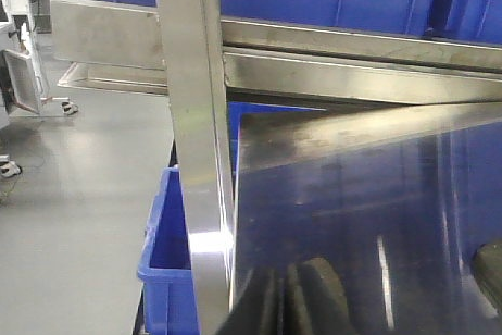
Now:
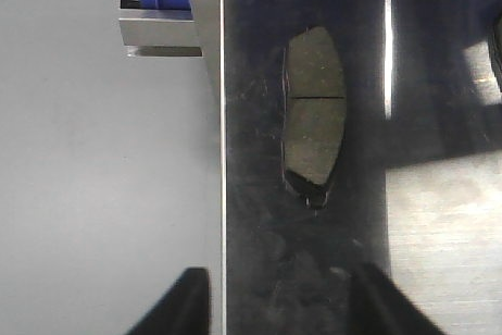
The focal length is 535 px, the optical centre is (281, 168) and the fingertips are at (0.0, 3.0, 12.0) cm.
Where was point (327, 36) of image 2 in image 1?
[327, 263]
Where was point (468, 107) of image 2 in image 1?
[467, 320]
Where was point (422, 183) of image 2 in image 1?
out of view
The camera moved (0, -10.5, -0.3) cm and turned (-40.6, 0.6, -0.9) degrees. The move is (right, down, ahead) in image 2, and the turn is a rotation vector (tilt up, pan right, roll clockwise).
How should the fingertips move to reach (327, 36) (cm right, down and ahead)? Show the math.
In image 1: (327, 263)
Lens distortion: small
Without the rotation = (327, 263) rotated by (40.6, -0.6, 0.9) degrees = (329, -147)
Parallax in y = -147 - 36 = -183 px
Pixels from centre = -147 - 168 = -315 px
Depth = (focal length * move down - pixels from centre * move ahead) / parallax = (535 * (-10.5) - (-315) * (-0.3)) / (-183) = (-5617.5 - 94.5) / (-183) = -5712 / (-183) = 31.2 cm
Right of the camera = (x - centre x) * depth / focal length = (327 - 281) * 31.2 / 535 = 2.7 cm
Down from the camera = (y - centre y) * depth / focal length = (36 - 168) * 31.2 / 535 = -7.7 cm
Offset = (right, down, depth) - fingertips = (2.7, -7.7, 31.2) - (0.0, 3.0, 12.0) = (2.7, -10.7, 19.2) cm
Between the fingers? no
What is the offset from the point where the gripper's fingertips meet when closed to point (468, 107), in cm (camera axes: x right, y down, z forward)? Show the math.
In image 1: (467, 320)
Lens distortion: small
Without the rotation = (467, 320) rotated by (40.6, -0.6, 0.9) degrees = (472, -75)
Parallax in y = -75 - 107 = -182 px
Pixels from centre = -75 - 168 = -243 px
Depth = (focal length * move down - pixels from centre * move ahead) / parallax = (535 * (-10.5) - (-243) * (-0.3)) / (-182) = (-5617.5 - 72.9) / (-182) = -5690.4 / (-182) = 31.3 cm
Right of the camera = (x - centre x) * depth / focal length = (468 - 281) * 31.3 / 535 = 10.9 cm
Down from the camera = (y - centre y) * depth / focal length = (107 - 168) * 31.3 / 535 = -3.6 cm
Offset = (right, down, depth) - fingertips = (10.9, -3.6, 31.3) - (0.0, 3.0, 12.0) = (10.9, -6.6, 19.3) cm
Between the fingers? no
